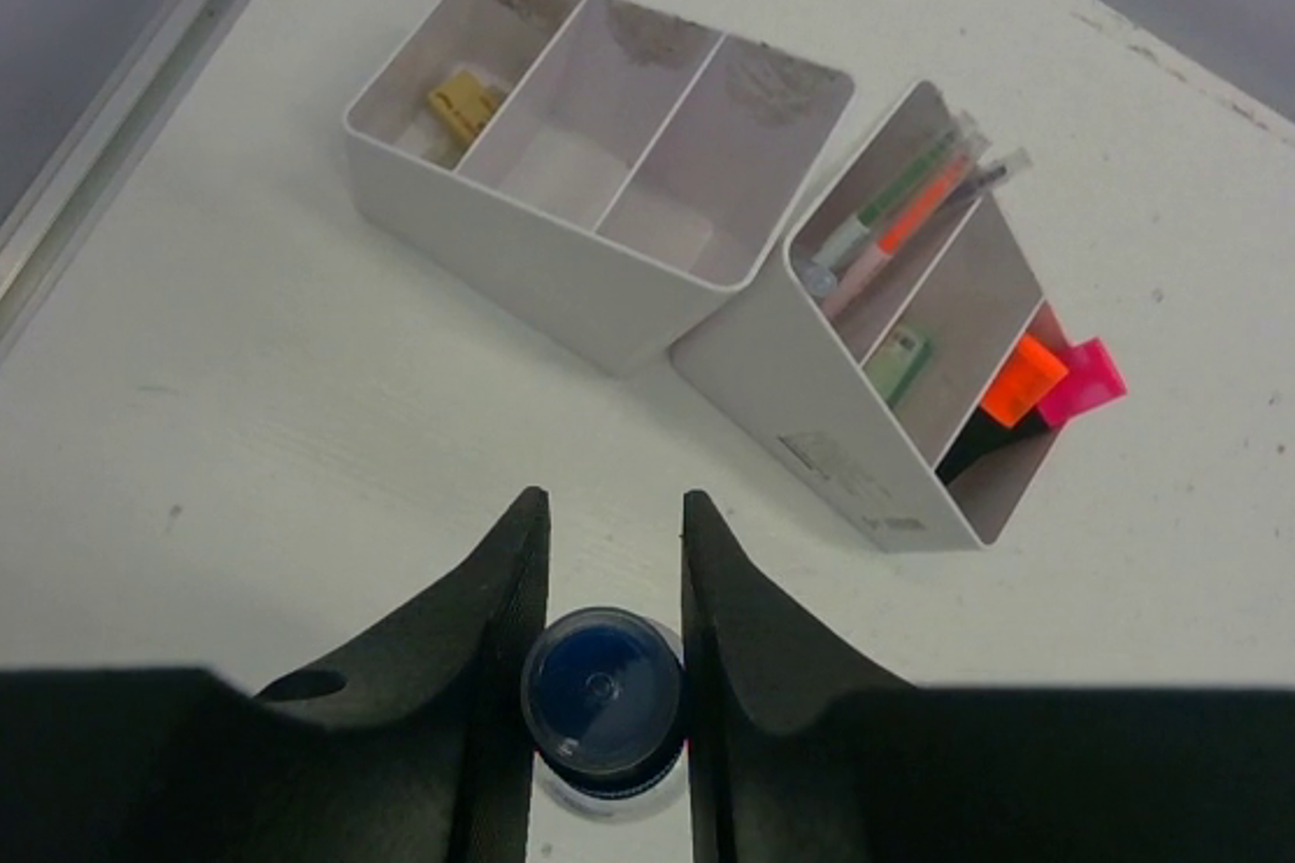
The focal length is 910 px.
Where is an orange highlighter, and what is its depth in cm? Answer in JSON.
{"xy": [1021, 377], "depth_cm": 35.8}
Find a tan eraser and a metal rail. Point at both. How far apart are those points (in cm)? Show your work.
Tan eraser: pixel (461, 108), depth ≈ 37.5 cm
Metal rail: pixel (112, 161), depth ≈ 36.7 cm
Difference across the image ≈ 14.3 cm
Depth difference = 37.5 − 36.7 = 0.8 cm
Total distance = √(difference across the image² + depth difference²) = √(14.3² + 0.8²) = 14.3 cm
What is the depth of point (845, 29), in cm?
47.3
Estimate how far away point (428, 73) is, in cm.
37.2
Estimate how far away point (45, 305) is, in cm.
34.4
